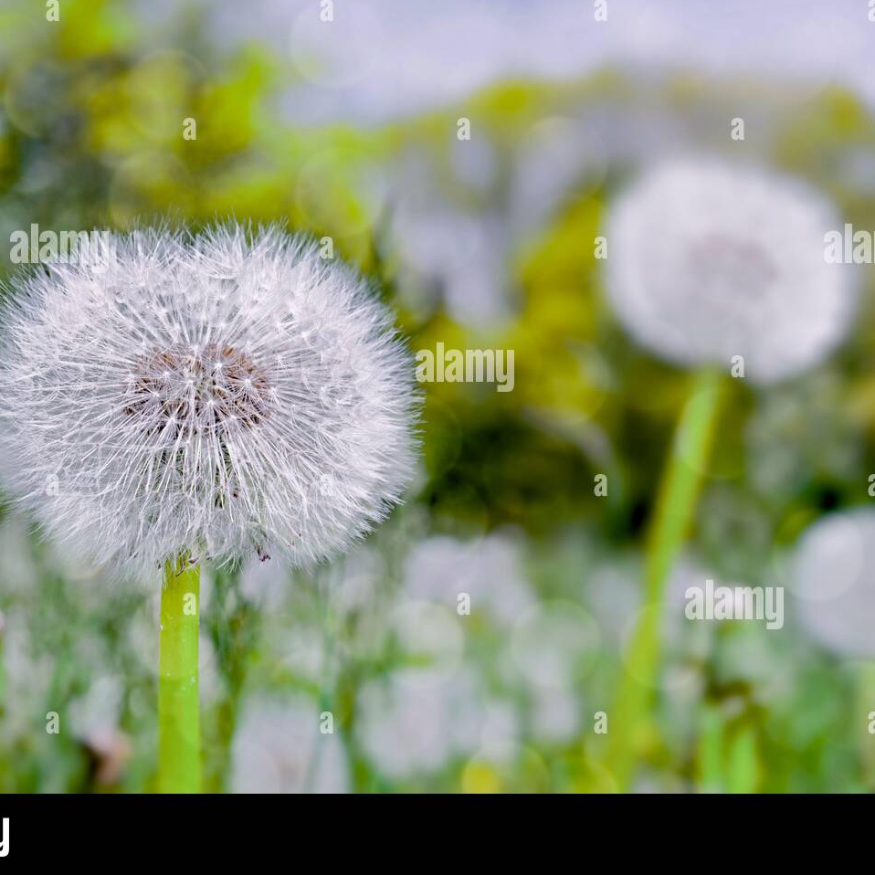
Pick the farther one: point x=134, y=741 or point x=156, y=420.
point x=134, y=741
Taking 3 in as the threshold, is the brown seed center at x=198, y=389 beyond it from the camera?
yep
Tell me the distance from the viewpoint to the dandelion seed at x=195, y=400. I need it in inches.
approx. 7.3 in
What distance separates point x=68, y=386 from the camera, in inches?
approx. 7.4 in
Determine the distance from point x=134, y=741 to the brown seed center at x=198, y=389. I need it in inches.
approx. 3.3 in
Estimate the distance that separates point x=229, y=625 and the dandelion seed at x=195, y=400. I need it in inches.
approx. 2.0 in
